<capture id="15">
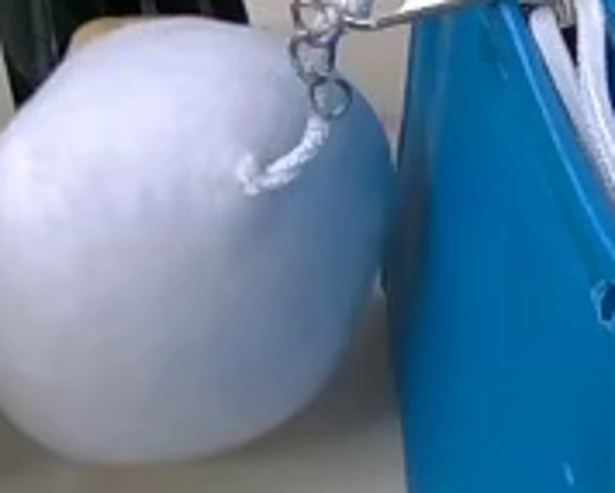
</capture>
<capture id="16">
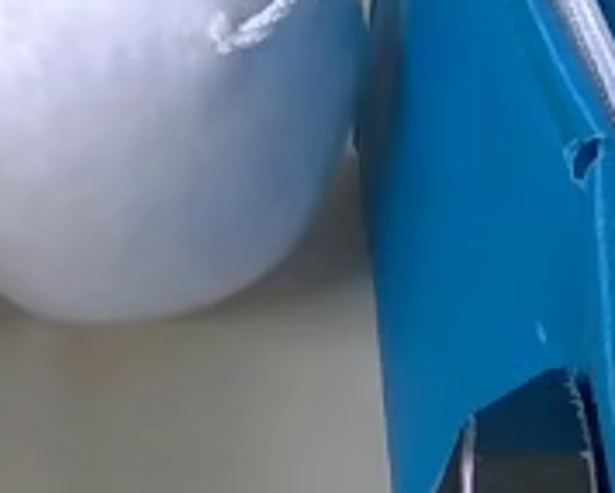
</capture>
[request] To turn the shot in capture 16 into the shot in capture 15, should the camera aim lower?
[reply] No
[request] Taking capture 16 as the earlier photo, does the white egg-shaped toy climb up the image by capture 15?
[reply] No
